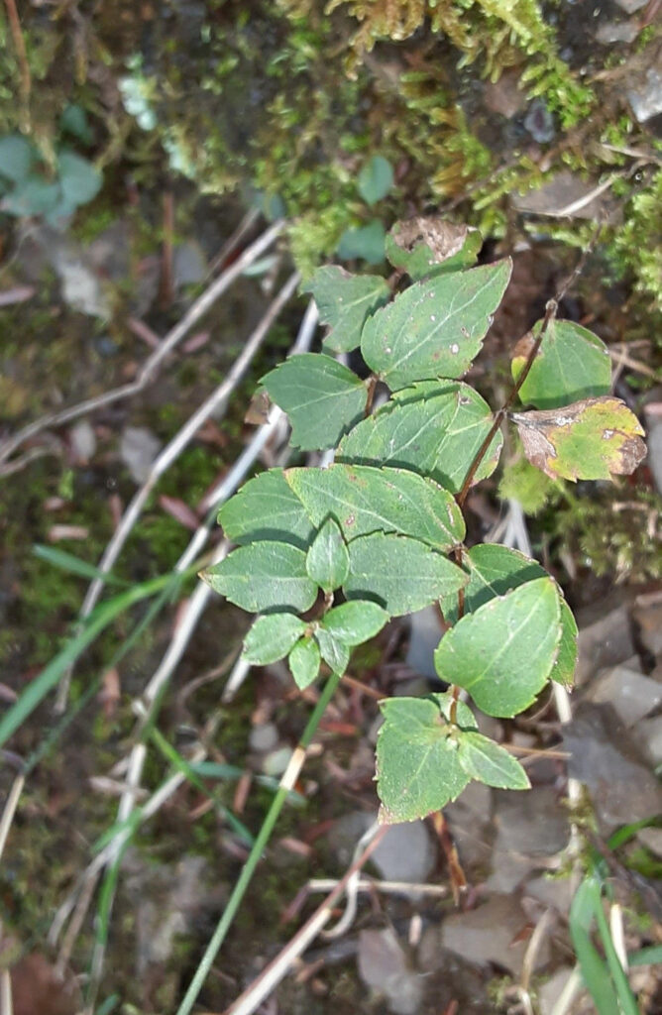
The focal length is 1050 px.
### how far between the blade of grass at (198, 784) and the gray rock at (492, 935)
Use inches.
3.2 inches

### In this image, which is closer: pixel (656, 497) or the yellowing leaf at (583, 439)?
It looks like the yellowing leaf at (583, 439) is nearer.

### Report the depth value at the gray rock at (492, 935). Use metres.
Approximately 0.258 metres.

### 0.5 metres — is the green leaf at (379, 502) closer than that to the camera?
yes

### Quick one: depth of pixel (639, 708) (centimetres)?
Roughly 24.6 centimetres.

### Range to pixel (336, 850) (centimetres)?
Roughly 27.7 centimetres from the viewpoint.

